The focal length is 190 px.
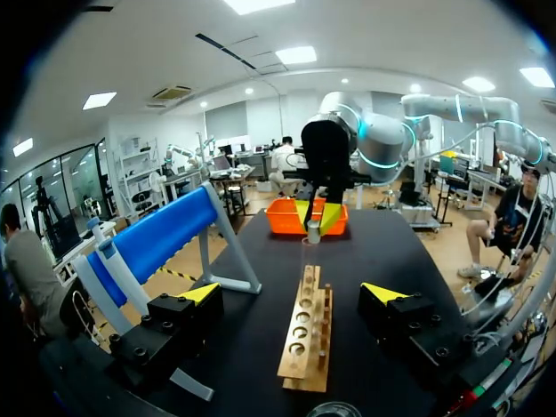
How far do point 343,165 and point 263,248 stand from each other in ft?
1.416

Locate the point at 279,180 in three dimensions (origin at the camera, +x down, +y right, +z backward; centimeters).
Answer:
(-49.5, 2.9, -326.6)

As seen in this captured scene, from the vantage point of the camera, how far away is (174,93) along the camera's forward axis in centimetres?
313.4

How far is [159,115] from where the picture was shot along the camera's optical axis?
4011 mm

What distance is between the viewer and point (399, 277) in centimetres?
39.5

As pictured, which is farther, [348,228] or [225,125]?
[225,125]

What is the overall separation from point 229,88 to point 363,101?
11.711 ft

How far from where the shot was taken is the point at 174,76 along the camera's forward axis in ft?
7.760

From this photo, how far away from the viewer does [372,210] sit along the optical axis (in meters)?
0.818

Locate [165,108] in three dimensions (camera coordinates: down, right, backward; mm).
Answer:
(-2717, -3036, -3891)

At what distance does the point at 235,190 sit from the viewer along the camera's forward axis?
293.8 cm

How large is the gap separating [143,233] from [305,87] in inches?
206.56

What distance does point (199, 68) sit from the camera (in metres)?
2.346

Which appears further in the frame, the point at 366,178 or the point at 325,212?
the point at 366,178

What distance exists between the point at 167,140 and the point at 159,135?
33.0cm

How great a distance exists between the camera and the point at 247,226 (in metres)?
0.784

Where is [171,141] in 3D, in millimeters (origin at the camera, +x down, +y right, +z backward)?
(-1953, -3107, -4611)

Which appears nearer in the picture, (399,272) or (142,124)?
(399,272)

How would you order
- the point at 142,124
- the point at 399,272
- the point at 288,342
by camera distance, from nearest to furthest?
1. the point at 288,342
2. the point at 399,272
3. the point at 142,124

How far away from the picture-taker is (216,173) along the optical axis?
83.30 inches

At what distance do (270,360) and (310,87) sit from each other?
210.22 inches

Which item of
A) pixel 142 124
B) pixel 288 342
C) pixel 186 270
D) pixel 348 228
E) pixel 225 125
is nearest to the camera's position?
pixel 288 342

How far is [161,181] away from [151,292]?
1.754m
